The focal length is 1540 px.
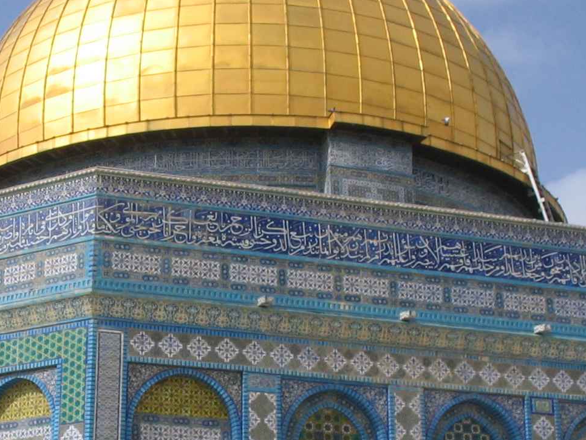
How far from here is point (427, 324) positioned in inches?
657

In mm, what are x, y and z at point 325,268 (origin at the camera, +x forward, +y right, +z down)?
(16502, 346, 514)

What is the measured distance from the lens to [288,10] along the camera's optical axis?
20.9 metres

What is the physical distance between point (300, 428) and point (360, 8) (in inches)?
291

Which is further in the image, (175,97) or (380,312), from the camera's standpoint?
(175,97)

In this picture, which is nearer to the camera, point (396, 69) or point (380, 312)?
point (380, 312)

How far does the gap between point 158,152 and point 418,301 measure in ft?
15.8

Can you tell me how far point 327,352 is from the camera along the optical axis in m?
16.2

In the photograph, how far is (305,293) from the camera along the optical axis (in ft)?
53.5

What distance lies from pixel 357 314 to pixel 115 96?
5.53m

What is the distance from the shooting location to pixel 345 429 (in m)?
16.2

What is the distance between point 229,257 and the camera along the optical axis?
16129 mm

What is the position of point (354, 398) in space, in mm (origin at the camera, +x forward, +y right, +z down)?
(16208, 649, 1865)

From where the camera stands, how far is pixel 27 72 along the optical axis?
21.3 m

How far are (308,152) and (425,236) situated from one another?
336cm

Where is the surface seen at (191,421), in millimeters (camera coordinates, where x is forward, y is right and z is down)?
(15555, -1021, 2039)

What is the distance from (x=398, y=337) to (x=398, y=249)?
1003 mm

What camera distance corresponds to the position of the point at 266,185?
1884 centimetres

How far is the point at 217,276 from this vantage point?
15995mm

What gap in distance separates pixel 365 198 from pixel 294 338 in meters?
3.52

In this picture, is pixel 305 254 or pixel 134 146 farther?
pixel 134 146
